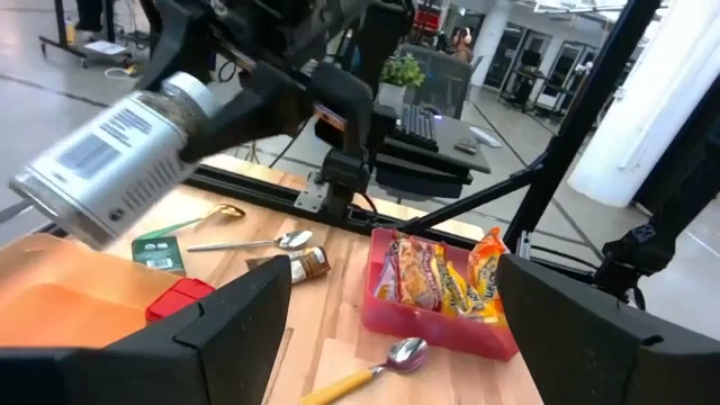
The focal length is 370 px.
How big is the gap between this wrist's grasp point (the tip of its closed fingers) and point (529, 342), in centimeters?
4.0

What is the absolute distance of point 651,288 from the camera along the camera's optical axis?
8.962 feet

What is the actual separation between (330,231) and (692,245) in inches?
182.29

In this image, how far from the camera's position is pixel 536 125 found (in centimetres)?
517.2

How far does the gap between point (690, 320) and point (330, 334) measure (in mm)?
3057

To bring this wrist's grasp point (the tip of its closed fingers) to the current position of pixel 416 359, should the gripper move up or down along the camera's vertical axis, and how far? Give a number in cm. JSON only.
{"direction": "down", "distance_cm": 18.6}

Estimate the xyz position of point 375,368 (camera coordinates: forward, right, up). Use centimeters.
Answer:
(46.7, 1.5, -20.9)

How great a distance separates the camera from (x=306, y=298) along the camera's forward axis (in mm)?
551

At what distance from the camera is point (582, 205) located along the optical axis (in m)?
4.00

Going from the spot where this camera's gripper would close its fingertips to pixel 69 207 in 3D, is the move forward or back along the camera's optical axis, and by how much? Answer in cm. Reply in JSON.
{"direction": "forward", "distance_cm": 6.7}

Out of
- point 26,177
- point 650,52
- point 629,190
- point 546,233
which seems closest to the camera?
point 26,177

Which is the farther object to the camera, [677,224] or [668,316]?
[668,316]

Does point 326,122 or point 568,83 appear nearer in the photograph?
point 326,122

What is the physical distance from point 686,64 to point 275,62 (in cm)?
450.8

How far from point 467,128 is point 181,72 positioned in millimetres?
1418

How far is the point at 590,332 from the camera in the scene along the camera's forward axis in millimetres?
69

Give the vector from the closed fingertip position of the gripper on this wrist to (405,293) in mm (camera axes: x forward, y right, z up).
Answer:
(396, 48, -102)

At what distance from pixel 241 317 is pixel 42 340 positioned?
0.47 m

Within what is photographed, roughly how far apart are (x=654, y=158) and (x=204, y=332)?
479.2 centimetres

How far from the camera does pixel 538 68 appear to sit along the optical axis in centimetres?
526.4

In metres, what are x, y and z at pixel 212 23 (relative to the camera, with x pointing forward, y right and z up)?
(0.243, -0.102, 0.123)

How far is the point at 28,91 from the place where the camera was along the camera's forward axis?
3035 millimetres

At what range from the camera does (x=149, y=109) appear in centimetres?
20.7

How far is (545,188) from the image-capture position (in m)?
0.67

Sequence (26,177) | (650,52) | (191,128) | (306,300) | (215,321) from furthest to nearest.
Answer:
(650,52) > (306,300) > (191,128) > (26,177) > (215,321)

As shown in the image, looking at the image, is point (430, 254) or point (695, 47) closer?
point (430, 254)

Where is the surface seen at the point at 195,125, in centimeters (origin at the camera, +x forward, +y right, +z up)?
(21.9, -10.1, 4.9)
